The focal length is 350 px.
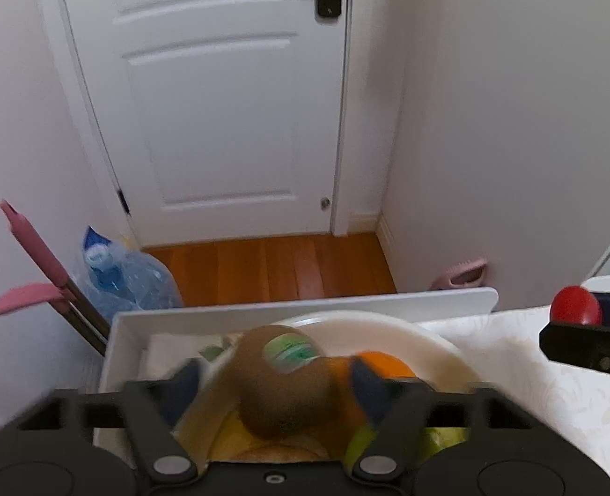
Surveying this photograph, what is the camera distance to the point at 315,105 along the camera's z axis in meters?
0.997

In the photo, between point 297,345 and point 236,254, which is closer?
point 297,345

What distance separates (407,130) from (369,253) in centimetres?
51.6

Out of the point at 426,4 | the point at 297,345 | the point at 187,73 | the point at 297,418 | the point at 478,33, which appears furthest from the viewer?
the point at 187,73

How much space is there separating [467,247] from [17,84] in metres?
1.134

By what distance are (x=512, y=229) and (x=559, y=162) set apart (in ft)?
0.579

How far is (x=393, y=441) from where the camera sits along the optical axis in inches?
2.59

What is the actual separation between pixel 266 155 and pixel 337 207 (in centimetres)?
34.6

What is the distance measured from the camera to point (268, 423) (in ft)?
0.454

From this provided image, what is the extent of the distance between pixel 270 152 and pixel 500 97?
734mm

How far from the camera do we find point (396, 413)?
0.079 meters

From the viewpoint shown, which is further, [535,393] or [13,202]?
[13,202]

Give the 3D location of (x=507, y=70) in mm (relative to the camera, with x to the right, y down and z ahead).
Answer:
(379, -338, 508)

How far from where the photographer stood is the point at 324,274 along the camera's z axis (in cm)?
127.1

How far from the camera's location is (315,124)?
104.6 centimetres

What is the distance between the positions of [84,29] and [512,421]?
1.110 m

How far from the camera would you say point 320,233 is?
140.5 centimetres

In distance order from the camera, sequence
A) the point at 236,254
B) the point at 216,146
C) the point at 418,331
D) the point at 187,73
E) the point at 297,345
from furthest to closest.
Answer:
the point at 236,254 > the point at 216,146 > the point at 187,73 > the point at 418,331 > the point at 297,345

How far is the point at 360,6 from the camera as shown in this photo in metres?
0.781

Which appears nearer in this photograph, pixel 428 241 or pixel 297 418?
pixel 297 418

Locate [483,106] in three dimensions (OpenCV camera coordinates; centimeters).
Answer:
(37.0, -29.9, 61.4)

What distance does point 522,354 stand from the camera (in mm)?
228

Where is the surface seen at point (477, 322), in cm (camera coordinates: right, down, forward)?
(13.6, 5.4, 24.4)
